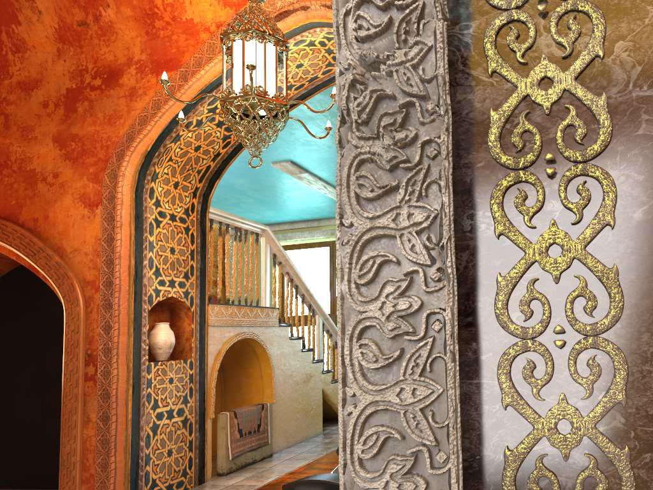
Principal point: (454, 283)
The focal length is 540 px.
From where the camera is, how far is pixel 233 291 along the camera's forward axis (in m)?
6.81

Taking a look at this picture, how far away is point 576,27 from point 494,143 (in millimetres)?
284

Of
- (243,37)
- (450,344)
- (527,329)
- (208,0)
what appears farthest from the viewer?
(208,0)

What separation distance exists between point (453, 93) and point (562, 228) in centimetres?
38

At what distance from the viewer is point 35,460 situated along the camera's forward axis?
6.08m

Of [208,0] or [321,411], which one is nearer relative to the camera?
[208,0]

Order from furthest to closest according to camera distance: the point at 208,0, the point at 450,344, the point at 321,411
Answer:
1. the point at 321,411
2. the point at 208,0
3. the point at 450,344

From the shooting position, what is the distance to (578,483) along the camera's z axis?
103cm

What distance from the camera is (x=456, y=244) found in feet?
3.69

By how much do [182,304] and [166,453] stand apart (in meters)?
1.53

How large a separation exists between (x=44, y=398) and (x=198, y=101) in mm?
3801

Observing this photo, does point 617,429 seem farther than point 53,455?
No

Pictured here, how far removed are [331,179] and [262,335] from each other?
12.6 ft

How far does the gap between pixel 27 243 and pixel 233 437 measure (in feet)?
9.56

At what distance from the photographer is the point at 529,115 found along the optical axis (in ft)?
3.67

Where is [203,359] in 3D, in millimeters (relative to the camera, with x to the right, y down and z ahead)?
(-2806, 840, 6038)

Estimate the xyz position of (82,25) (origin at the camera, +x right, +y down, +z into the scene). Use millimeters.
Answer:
(-3671, -2496, 5255)

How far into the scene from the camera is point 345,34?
1.12 m

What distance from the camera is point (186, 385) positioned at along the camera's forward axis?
5.75 m

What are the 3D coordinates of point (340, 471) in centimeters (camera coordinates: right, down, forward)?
(-22, 36, 103)

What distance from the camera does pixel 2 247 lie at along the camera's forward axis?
5417mm

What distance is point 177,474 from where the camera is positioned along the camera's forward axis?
18.2 ft

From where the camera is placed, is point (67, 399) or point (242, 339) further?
point (242, 339)
